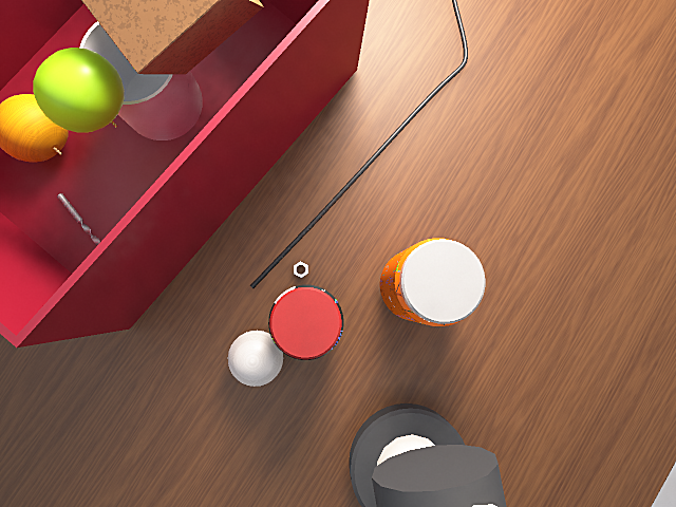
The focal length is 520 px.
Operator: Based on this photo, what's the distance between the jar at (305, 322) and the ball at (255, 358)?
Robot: I get 9.3 cm.
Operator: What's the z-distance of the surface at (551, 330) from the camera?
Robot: 60.1 cm from the camera.
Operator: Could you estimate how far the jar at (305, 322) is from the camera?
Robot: I'd say 46.7 cm.
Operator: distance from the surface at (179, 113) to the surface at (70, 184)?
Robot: They're about 15.8 cm apart.
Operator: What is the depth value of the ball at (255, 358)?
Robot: Somewhere near 52.7 cm.
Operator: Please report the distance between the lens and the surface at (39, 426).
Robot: Around 56.9 cm.
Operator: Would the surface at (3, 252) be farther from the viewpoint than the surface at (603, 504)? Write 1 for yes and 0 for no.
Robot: 0
